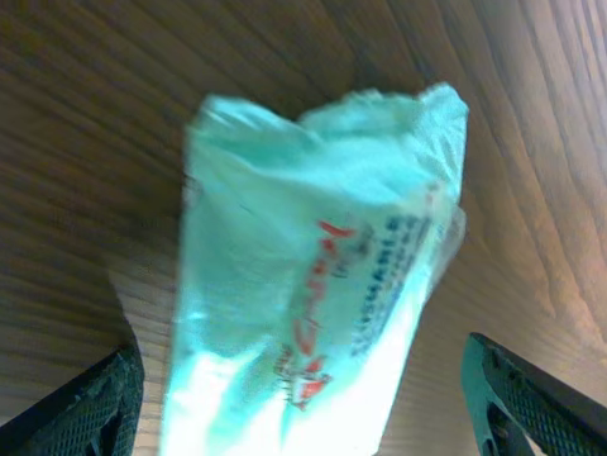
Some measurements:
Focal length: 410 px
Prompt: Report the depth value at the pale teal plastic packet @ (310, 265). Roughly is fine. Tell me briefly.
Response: Roughly 104 mm from the viewpoint.

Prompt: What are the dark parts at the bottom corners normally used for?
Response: Gripping and picking up objects.

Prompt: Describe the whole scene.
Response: A pale teal packet with blurry red and dark printing lies on a dark brown surface with a wood grain pattern. Two dark, ridged gripper fingertips reach in from the bottom left and bottom right corners, on either side of the packet.

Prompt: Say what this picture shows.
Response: It shows a close-up of a light teal packet with red and dark markings on a brown wood-grain surface, between two dark gripper fingertips.

